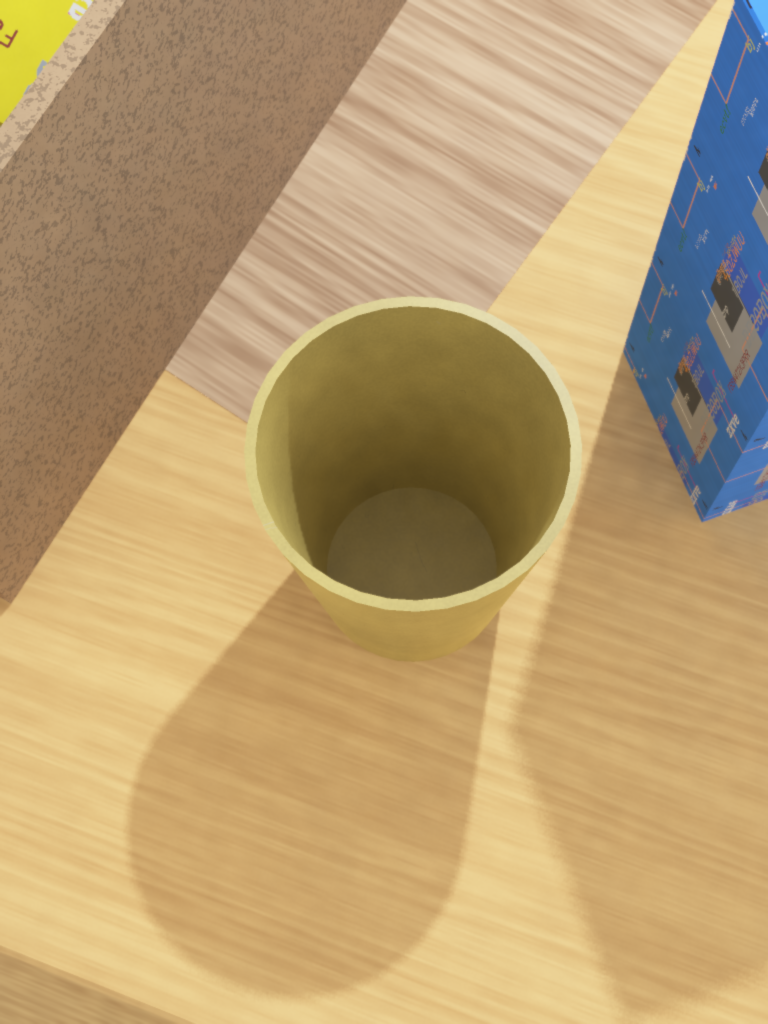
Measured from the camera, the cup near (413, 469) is 504 millimetres away.
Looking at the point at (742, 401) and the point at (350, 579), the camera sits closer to the point at (742, 401).
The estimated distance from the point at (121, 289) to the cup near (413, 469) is 113 millimetres.
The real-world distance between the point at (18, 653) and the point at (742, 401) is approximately 251 millimetres.
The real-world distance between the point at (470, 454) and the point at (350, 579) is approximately 62 millimetres.
